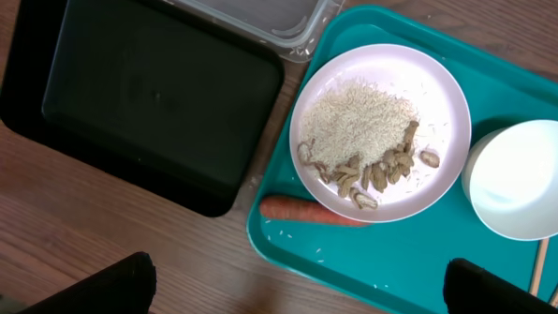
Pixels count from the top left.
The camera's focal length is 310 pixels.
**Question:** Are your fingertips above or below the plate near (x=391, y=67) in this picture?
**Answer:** below

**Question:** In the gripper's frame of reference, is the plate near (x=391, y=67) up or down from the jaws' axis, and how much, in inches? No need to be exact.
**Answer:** 1in up

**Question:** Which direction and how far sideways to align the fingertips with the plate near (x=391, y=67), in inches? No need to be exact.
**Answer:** 4in right

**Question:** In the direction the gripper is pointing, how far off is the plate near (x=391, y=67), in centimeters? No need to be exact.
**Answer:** about 25cm

